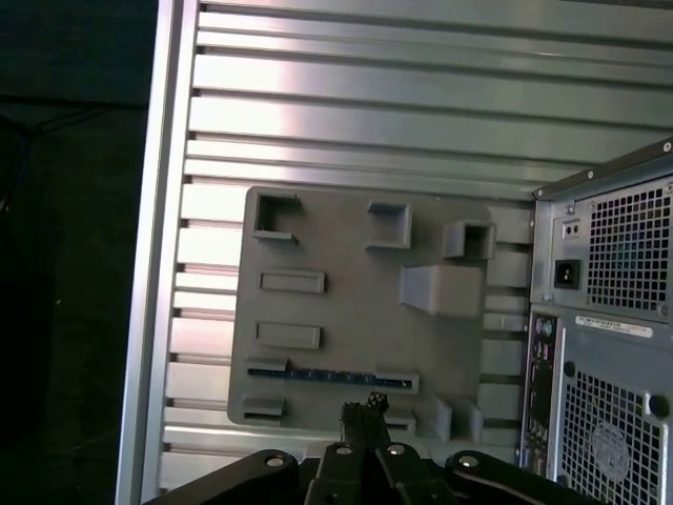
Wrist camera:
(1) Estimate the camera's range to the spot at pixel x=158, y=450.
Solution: 36.4 cm
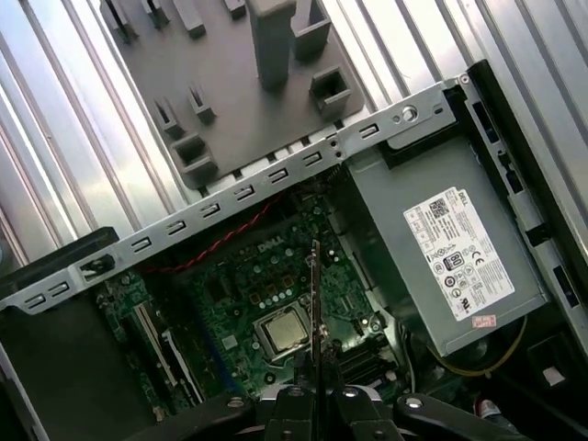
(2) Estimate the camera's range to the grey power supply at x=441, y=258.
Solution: 22.8 cm
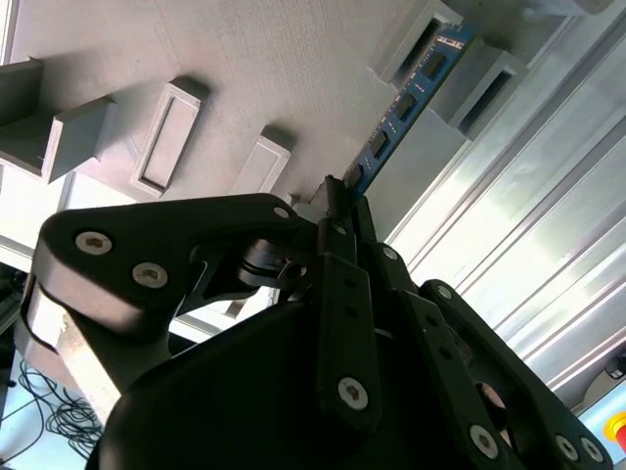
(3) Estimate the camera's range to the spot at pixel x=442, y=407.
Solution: 7.2 cm
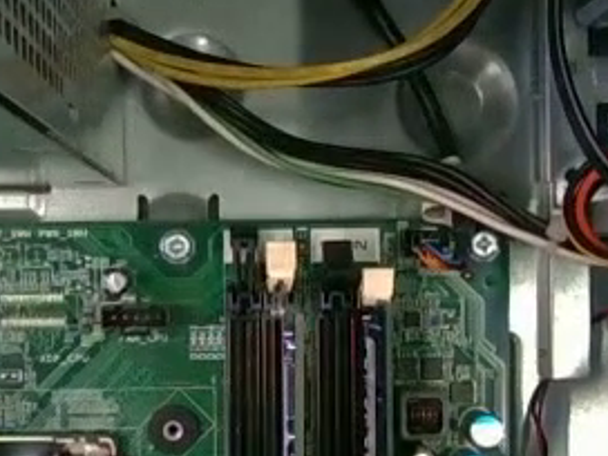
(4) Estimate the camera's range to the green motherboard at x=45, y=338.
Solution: 20.4 cm
